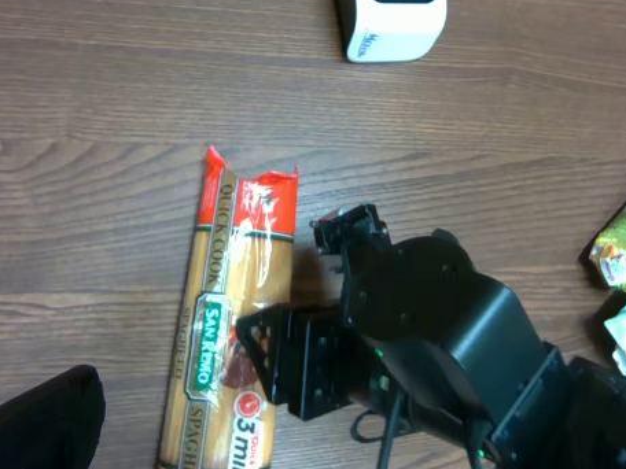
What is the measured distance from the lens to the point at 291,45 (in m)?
0.430

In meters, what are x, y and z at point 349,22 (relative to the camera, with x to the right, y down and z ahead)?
(0.034, -0.196, 0.409)

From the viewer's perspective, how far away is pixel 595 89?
506 millimetres

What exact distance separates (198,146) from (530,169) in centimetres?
34.3

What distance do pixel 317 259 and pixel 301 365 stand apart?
0.145 meters

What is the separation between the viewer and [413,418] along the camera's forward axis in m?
0.237

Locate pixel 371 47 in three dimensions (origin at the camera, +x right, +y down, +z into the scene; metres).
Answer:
(0.055, -0.177, 0.419)

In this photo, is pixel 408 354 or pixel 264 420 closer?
pixel 408 354

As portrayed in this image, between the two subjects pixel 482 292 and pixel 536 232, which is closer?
pixel 482 292

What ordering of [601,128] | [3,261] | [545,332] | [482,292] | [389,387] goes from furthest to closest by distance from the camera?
[601,128] → [545,332] → [3,261] → [389,387] → [482,292]

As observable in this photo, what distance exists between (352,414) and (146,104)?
0.324 meters

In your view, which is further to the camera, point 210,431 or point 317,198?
point 317,198

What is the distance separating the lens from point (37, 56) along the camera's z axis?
0.378 m

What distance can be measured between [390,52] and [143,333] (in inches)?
13.38

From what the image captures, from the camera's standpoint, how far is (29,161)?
36.4 centimetres

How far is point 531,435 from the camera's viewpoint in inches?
7.15

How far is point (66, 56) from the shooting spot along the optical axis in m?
0.383

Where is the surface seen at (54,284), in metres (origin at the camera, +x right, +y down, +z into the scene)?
(-0.202, 0.039, 0.354)

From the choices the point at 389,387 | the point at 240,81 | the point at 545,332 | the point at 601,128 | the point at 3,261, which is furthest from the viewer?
the point at 601,128

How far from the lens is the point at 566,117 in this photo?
1.611 ft

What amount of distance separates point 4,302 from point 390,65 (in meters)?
0.399

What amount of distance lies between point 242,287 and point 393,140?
0.685 ft

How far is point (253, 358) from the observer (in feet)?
1.036
